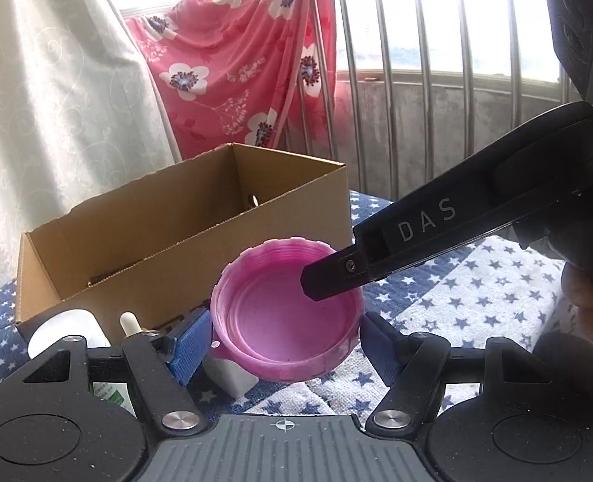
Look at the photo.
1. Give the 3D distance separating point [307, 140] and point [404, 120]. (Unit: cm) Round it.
55
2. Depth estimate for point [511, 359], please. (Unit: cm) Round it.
8
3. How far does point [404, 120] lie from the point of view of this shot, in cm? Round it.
120
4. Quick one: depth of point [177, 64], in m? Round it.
1.42
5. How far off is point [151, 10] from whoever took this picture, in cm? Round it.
146
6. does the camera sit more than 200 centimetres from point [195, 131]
Nope.
